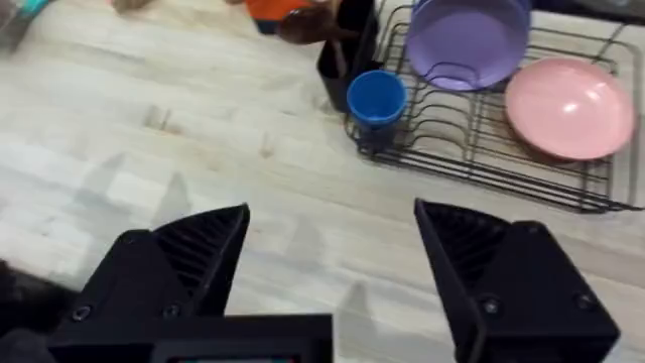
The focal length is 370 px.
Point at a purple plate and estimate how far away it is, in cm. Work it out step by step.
Pixel: (467, 35)
Edges: (406, 45), (526, 45)
Span in the image = 526 - 406 = 120 px
Real span ~ 17.3 cm
Depth = focal length * real span / span in the image = 370 * 17.3 / 120 = 53.3 cm
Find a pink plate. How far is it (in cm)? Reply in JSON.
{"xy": [569, 107], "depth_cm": 57.2}
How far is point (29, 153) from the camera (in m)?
0.665
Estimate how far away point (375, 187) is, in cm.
58.2
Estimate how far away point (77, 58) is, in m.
0.732
